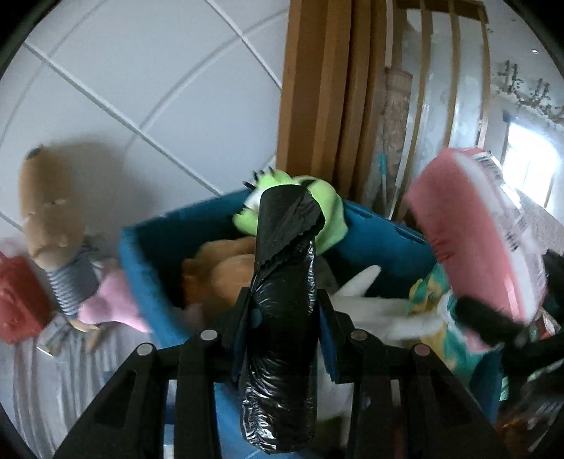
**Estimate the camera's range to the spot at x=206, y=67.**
About 45.0 cm from the camera.

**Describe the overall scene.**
A gripper with dark, ridged parts is held over a bin filled with soft toys, with a shiny black item at the centre of the view. More toys lie on the pale surface to the left, and a blurry pink and white object is close to the camera on the right. Wooden slats and a bright window are in the background.

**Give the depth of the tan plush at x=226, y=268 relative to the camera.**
I'd estimate 24.9 cm.

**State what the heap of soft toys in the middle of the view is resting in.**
The heap of soft toys is in a blue bin.

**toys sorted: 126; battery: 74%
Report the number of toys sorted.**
126 toys

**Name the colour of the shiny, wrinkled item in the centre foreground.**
Black

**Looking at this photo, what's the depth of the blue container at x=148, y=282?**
It's roughly 20.3 cm from the lens.

